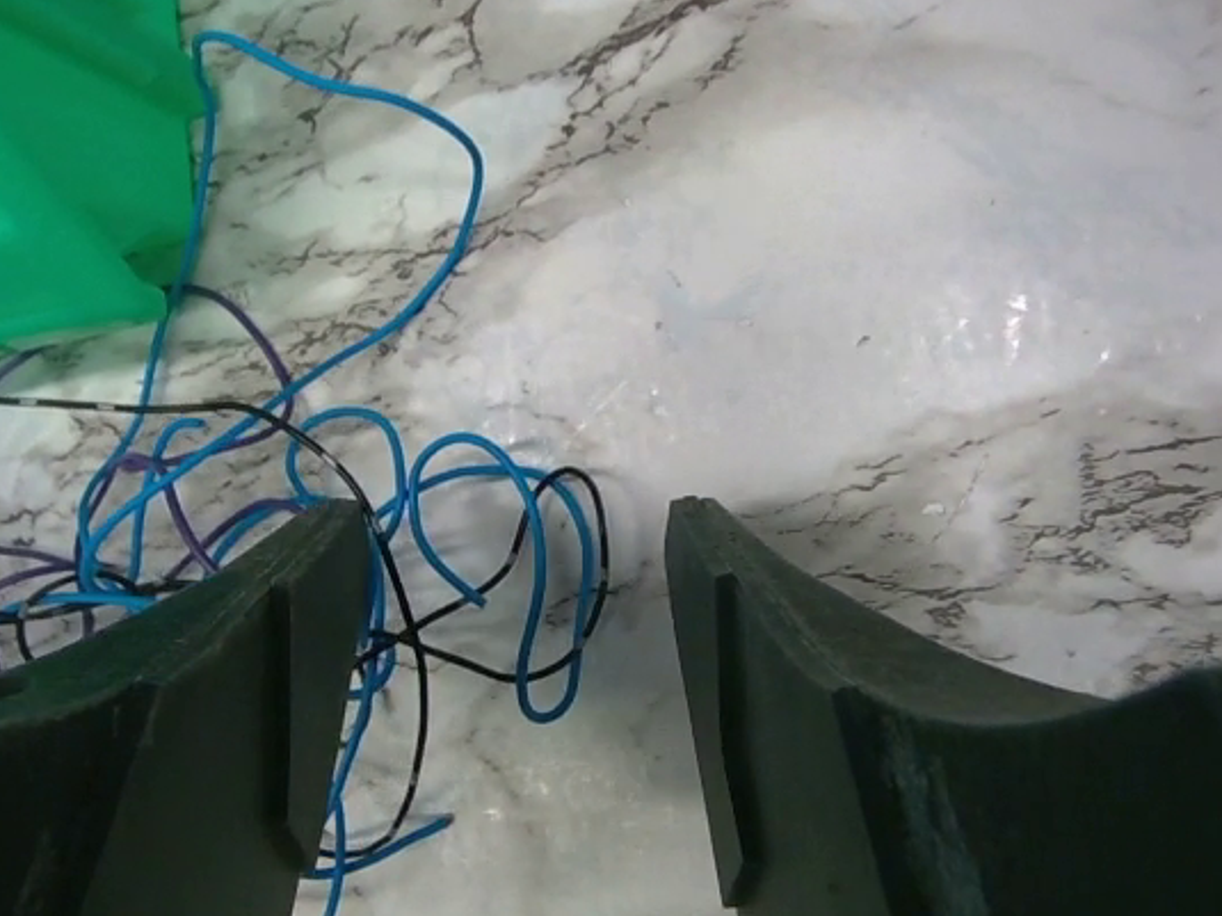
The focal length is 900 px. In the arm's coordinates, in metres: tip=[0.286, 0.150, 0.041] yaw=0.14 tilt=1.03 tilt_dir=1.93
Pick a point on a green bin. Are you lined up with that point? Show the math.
Green bin: at (10, 108)
Going straight down, the gripper lands at: (568, 520)
Gap right in the image ≈ -0.077 m
Gap up in the image ≈ 0.071 m
Image right, in the arm's axes = (cos(yaw), sin(yaw)) = (cos(0.14), sin(0.14)) = (0.990, 0.140)
Image up, in the arm's axes = (-sin(yaw), cos(yaw)) = (-0.140, 0.990)
Move = gap right · image right + gap up · image up = -0.077 · (0.990, 0.140) + 0.071 · (-0.140, 0.990) = (-0.086, 0.060) m
Goal = tip + move = (0.286, 0.150) + (-0.086, 0.060) = (0.200, 0.210) m
Length of the move = √((-0.086)² + 0.060²) = 0.105 m
Lined up (within 0.02 m)? 0.105 ≥ 0.02, so no
